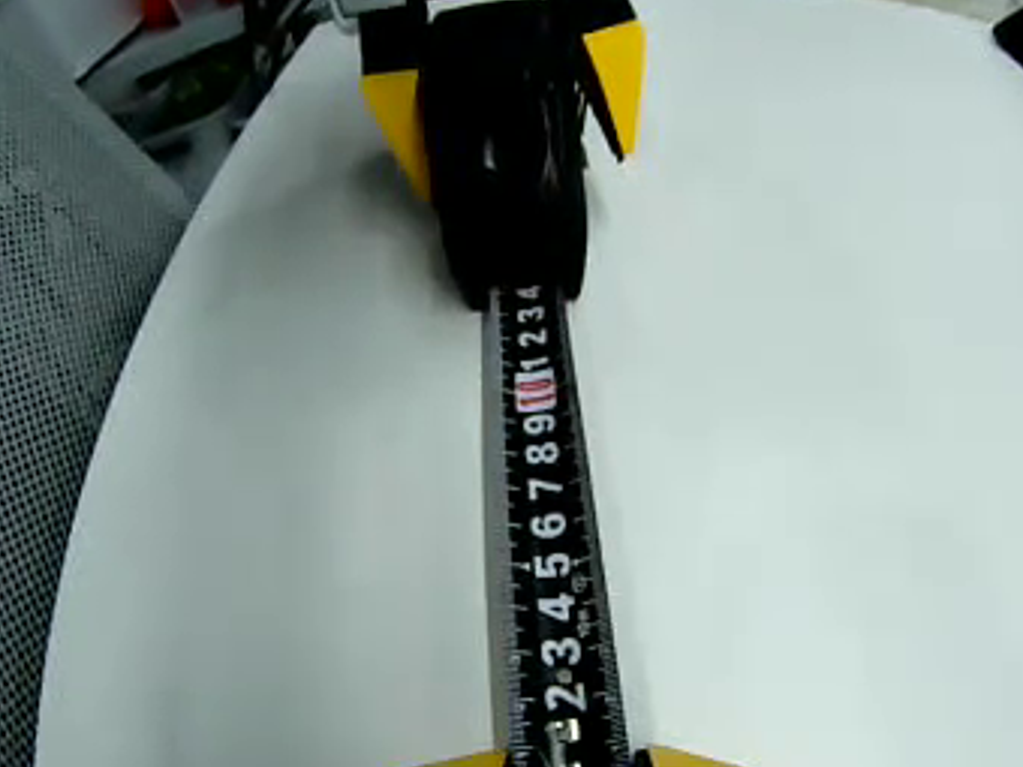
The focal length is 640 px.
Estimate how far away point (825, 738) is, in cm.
12.3
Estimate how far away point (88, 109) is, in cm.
21.4
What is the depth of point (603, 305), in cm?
19.4
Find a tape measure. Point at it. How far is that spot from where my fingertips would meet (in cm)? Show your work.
Where the fingertips would meet: at (592, 729), depth ~ 12.5 cm
Tape measure: at (558, 636), depth ~ 13.1 cm
Ahead = object depth - fingertip depth = 13.1 - 12.5 = 0.6 cm
Right of the fingertips ~ -0.7 cm
Down from the fingertips ~ -2.0 cm
Total distance = sqrt(ahead**2 + right**2 + down**2) = sqrt(0.6**2 + (-0.7)**2 + (-2.0)**2) = 2.2 cm
